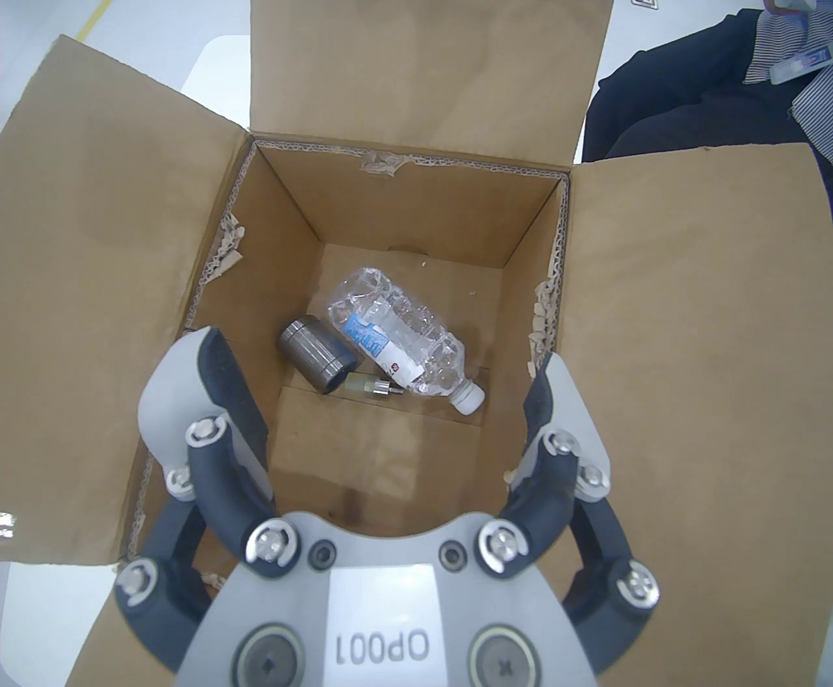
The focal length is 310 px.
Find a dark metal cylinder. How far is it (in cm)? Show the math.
Location: (319, 360)
Edge pixels: (298, 369), (336, 335)
Apparent span = sqrt((336 - 298)**2 + (369 - 335)**2) = 51 px
Real span ~ 5.1 cm
Distance from the camera = focal length * real span / apparent span = 310 * 5.1 / 51 = 31.0 cm
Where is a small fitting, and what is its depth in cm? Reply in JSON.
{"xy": [373, 386], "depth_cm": 32.6}
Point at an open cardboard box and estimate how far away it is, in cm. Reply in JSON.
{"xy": [417, 79], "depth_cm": 19.3}
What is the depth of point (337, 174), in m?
0.248
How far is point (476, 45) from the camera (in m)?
0.178
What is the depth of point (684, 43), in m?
0.509
